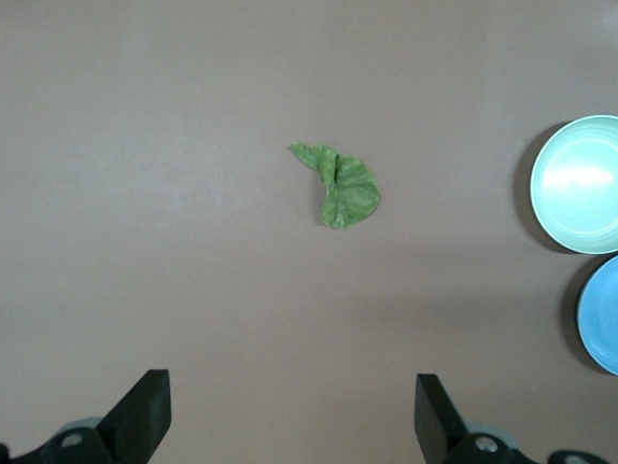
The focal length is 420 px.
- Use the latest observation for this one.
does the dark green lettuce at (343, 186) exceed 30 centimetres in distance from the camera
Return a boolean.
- True
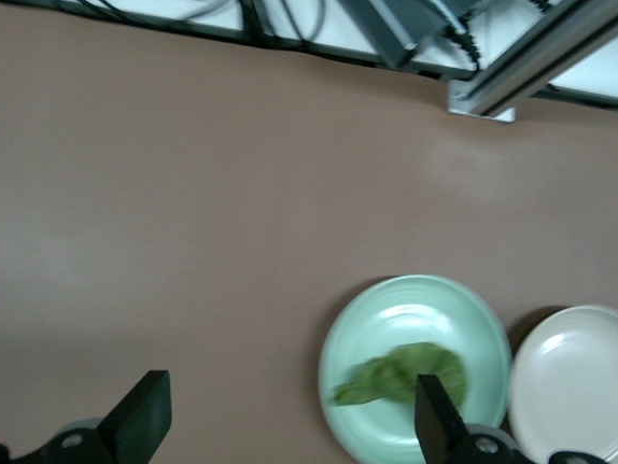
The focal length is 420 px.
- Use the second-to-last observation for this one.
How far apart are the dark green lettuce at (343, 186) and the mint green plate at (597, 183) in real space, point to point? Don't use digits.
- Thirty-eight centimetres
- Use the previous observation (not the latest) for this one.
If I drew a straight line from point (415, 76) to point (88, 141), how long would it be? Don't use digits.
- Forty-eight centimetres
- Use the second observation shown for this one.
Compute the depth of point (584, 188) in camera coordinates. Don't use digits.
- Fifty centimetres
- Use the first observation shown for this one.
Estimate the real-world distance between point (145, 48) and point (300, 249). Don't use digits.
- Thirty-six centimetres
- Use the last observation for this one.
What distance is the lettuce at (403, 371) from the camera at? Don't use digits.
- Forty-two centimetres
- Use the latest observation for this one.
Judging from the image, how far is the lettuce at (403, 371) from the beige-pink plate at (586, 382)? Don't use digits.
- Twenty-three centimetres
